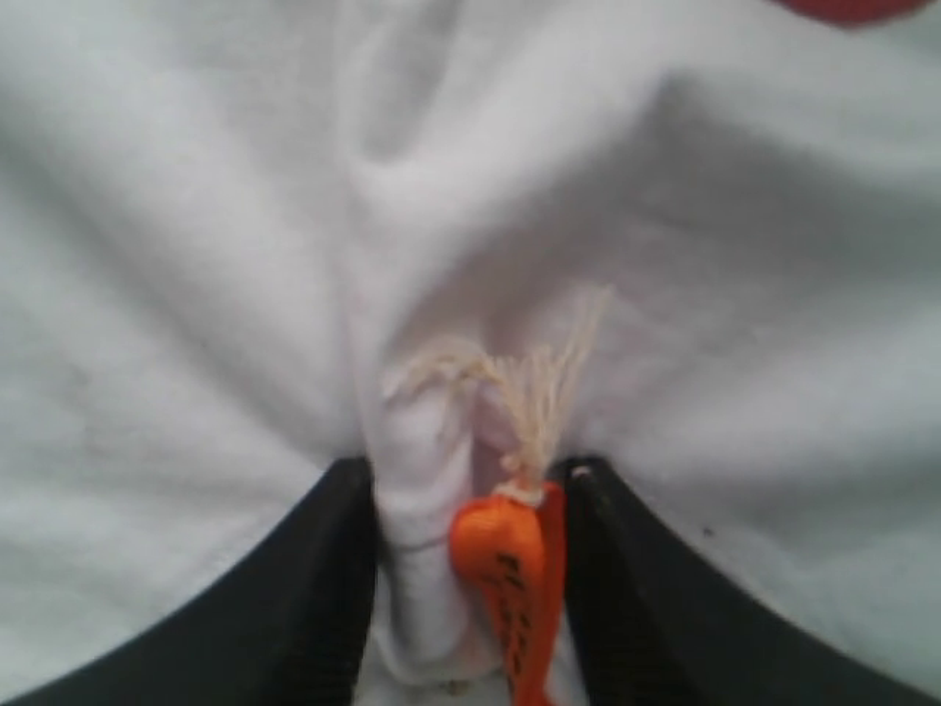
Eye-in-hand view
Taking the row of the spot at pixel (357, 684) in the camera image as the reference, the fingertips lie above it.
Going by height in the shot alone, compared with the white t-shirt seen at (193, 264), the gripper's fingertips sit lower.
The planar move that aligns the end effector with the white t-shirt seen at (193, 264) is 42 millimetres to the left and 42 millimetres up.
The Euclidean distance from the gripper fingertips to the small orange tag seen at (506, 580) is 16 millimetres.
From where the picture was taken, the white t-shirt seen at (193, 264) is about 107 millimetres away.
